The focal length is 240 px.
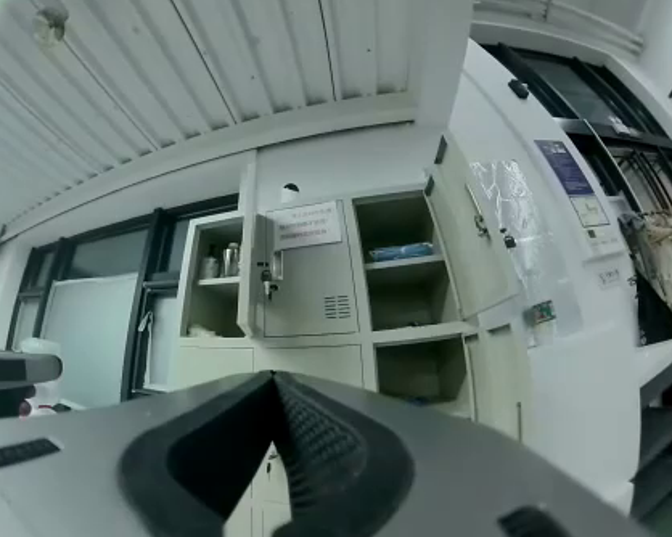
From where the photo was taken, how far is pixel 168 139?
1.444m

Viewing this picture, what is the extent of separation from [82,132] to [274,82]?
161.1 cm

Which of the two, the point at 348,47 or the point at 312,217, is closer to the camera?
the point at 312,217

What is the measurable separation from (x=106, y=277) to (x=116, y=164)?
108.2cm

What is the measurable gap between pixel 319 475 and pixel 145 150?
2.328 meters

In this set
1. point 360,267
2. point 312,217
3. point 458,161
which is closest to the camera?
point 458,161

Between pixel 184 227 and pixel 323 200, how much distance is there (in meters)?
1.675

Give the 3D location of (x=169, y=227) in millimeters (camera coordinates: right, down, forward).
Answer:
(-1483, -367, 1827)

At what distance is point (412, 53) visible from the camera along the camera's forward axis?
1.168 metres

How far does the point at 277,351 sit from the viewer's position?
0.637 meters

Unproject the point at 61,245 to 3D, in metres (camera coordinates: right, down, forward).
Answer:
(-3.295, -0.245, 1.777)

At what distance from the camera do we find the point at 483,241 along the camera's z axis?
51.7 cm

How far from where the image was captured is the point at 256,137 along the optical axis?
1.445 m

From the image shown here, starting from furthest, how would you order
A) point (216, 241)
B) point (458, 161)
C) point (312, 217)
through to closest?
point (216, 241) → point (312, 217) → point (458, 161)

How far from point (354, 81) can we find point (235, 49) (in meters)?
0.777

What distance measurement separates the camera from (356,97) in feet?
4.860

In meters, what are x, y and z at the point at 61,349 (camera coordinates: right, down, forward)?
(-2.606, 0.885, 1.380)

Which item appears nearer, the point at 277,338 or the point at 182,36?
the point at 277,338

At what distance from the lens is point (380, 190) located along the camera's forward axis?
801 mm

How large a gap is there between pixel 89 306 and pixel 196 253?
196.5 centimetres

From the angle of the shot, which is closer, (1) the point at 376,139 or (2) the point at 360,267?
(2) the point at 360,267

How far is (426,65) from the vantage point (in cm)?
107.4

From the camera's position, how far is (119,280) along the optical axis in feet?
5.284
